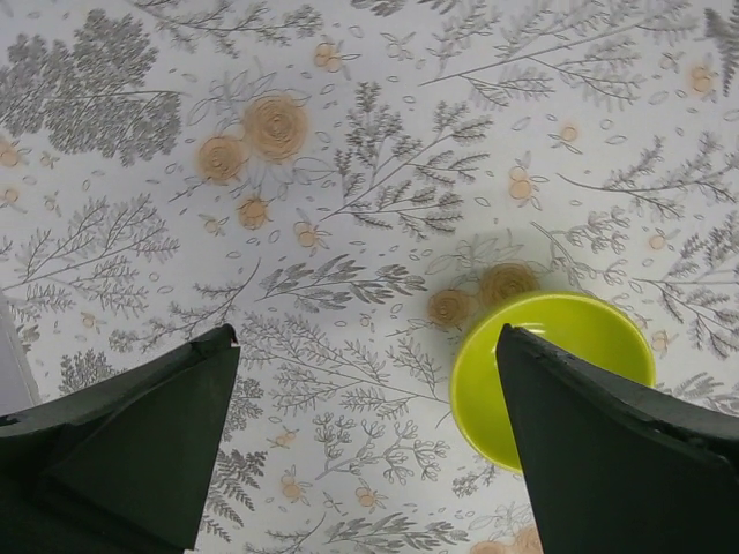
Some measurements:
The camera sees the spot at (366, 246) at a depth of 0.295 meters.
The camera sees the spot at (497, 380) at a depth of 0.286 meters.
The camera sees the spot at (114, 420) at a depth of 0.079 meters.
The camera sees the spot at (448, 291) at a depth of 0.299 meters.
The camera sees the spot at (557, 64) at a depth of 0.262 meters.
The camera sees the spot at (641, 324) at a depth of 0.297 meters.
